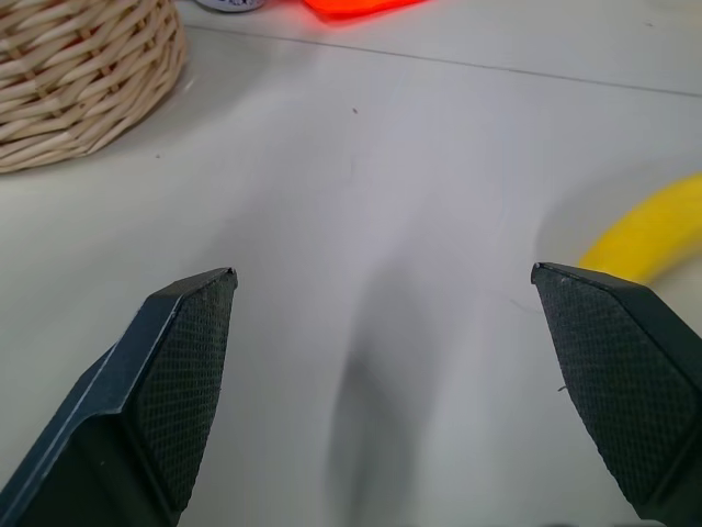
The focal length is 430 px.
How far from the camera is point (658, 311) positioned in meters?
0.07

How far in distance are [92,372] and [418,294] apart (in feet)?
0.40

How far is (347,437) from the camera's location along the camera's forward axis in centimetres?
12.9

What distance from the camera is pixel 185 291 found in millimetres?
76

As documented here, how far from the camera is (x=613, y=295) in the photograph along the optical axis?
7.3cm

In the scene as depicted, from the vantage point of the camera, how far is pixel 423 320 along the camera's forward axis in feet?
0.51

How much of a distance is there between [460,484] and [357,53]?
26.9cm

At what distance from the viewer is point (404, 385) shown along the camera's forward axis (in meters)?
0.14

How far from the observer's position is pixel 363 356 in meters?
0.15

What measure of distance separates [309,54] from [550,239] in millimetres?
204

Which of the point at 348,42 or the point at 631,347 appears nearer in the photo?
the point at 631,347

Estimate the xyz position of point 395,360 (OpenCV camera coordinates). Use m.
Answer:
(0.017, 0.033, 0.146)

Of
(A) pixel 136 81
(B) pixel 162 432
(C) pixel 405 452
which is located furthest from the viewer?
(A) pixel 136 81

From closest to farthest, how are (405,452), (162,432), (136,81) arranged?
(162,432) → (405,452) → (136,81)

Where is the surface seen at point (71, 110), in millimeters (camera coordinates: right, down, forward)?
(-131, -73, 205)

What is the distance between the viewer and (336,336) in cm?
15.2

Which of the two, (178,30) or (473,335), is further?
(178,30)

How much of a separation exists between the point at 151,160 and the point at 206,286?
0.17m

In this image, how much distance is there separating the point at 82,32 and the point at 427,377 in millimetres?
209

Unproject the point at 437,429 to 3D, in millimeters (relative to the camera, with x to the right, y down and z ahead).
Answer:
(28, 50, 130)

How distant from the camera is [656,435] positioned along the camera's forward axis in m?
0.06

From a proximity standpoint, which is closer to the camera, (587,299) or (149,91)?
(587,299)

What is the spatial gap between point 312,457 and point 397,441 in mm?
26
